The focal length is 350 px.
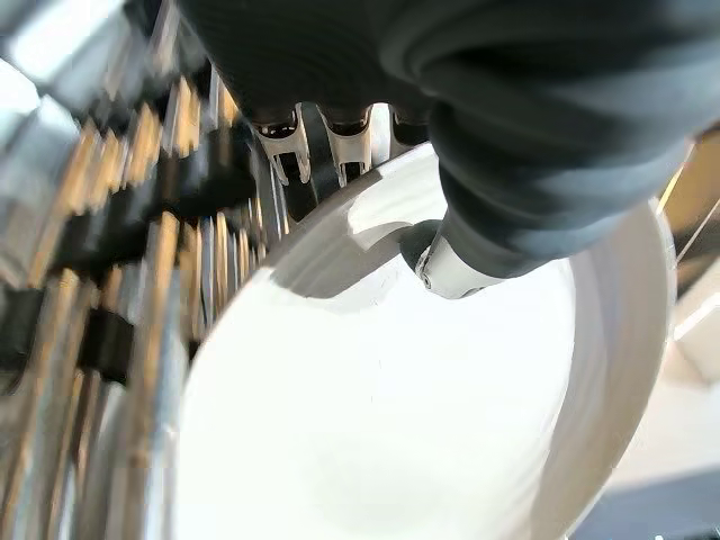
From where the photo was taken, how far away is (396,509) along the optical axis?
0.153 meters

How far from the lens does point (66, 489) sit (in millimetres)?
130

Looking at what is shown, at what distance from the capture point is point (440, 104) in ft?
0.199

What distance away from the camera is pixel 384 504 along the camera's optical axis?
15.1 cm

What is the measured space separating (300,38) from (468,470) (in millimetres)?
176

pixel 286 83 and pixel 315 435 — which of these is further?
pixel 315 435

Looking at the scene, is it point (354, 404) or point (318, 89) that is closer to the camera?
point (318, 89)

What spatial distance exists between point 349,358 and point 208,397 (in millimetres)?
50

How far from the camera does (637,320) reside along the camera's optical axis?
0.532ft

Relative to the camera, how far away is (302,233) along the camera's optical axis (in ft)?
0.340

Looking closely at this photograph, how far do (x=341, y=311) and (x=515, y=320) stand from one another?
79 mm

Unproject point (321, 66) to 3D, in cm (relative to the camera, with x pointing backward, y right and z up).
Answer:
(-7.6, -1.0, 4.8)

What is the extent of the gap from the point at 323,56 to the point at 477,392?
0.454 ft

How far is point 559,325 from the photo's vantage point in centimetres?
16.5

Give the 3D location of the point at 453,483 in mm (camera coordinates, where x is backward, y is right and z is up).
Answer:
(-163, 40, -89)

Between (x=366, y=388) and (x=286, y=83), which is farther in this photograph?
(x=366, y=388)

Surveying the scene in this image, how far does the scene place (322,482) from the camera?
0.144 m
